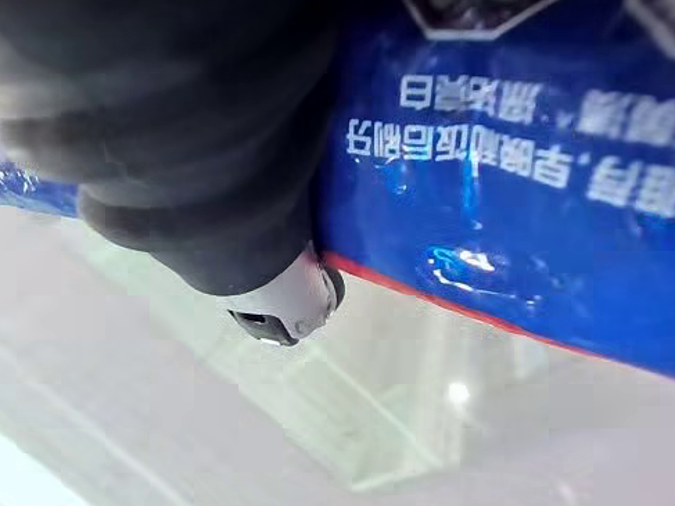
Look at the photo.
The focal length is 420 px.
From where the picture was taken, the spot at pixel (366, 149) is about 6.9 cm away.
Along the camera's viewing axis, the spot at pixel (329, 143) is 7.3 cm out.
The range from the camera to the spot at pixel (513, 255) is 6.4 cm.
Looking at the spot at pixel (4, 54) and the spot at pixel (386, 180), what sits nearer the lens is the spot at pixel (4, 54).
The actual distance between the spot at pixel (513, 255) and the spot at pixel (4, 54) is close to 7.4 cm.
